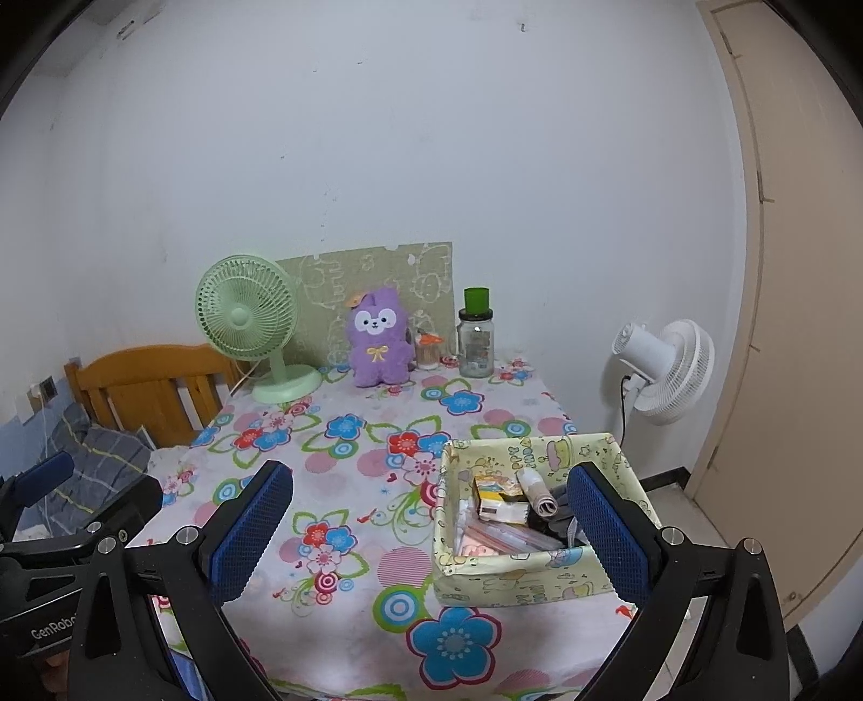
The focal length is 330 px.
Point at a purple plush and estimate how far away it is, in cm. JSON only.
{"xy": [382, 354], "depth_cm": 68.7}
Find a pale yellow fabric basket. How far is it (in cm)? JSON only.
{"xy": [528, 578], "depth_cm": 21.9}
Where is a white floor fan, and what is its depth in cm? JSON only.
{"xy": [672, 363], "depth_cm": 65.4}
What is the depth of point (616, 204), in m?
0.692
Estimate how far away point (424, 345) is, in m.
0.728
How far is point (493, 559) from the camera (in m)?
0.213
